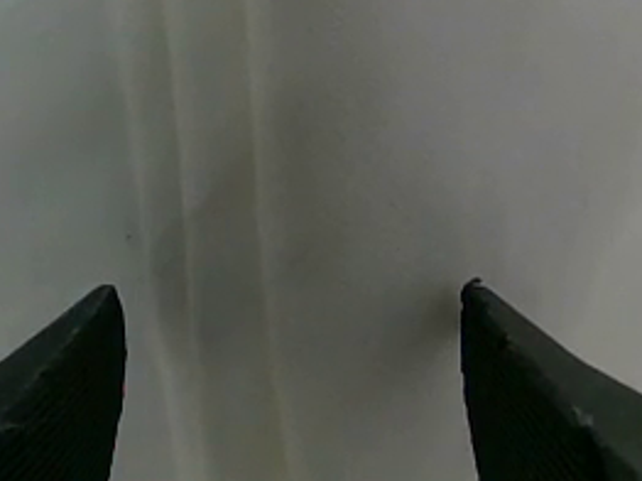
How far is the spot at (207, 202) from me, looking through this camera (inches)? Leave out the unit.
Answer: 6.3
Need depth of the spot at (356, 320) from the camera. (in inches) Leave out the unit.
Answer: 7.0
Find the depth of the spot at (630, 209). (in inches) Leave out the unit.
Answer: 7.5
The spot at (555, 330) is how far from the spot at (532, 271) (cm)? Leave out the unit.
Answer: 1.5
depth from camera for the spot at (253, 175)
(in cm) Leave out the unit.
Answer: 16.2
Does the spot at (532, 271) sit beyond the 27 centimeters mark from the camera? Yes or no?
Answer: no
